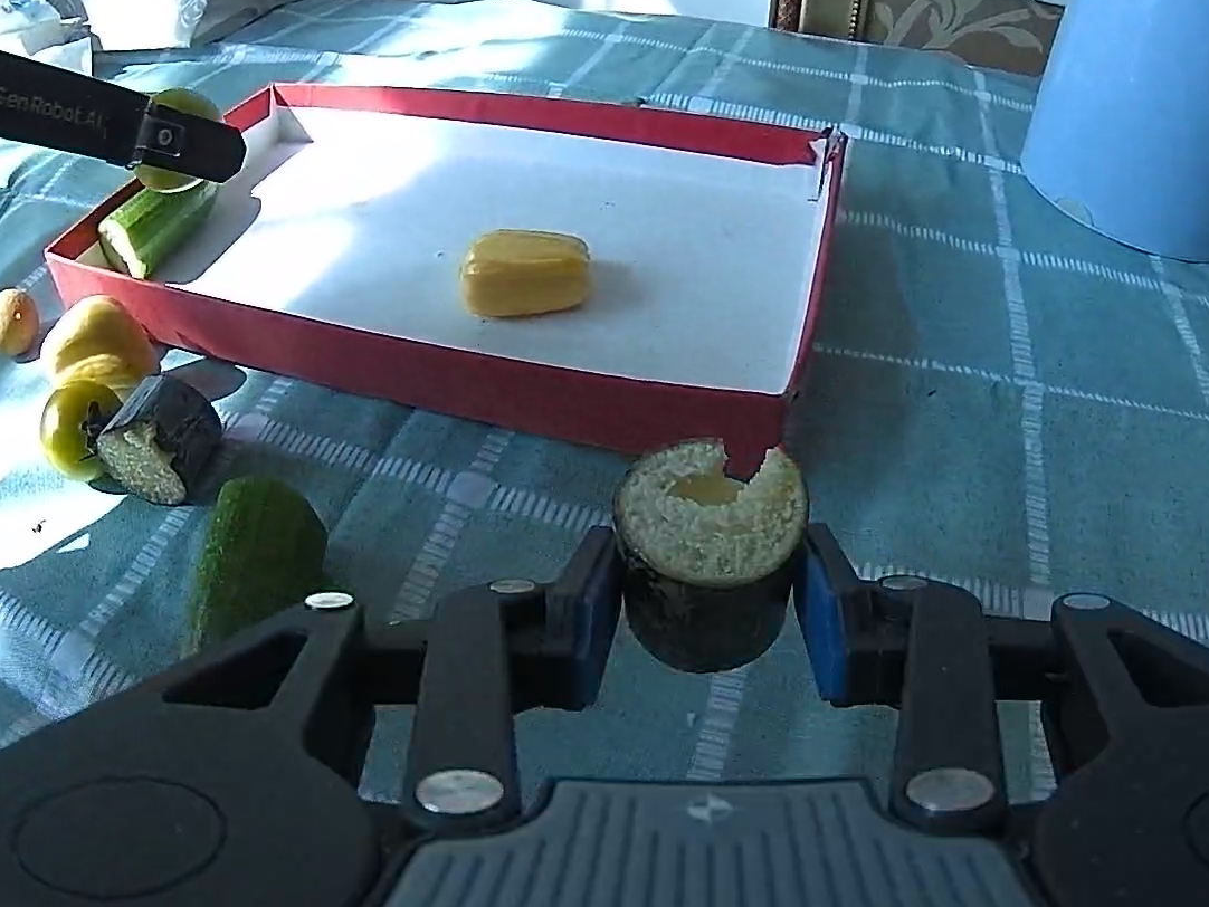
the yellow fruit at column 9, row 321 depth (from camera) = 26.0 centimetres.
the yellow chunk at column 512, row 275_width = 3.2 centimetres.
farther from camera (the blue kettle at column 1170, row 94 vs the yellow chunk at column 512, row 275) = The blue kettle.
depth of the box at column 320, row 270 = 32.7 centimetres.
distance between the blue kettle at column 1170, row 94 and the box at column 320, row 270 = 41.7 centimetres.
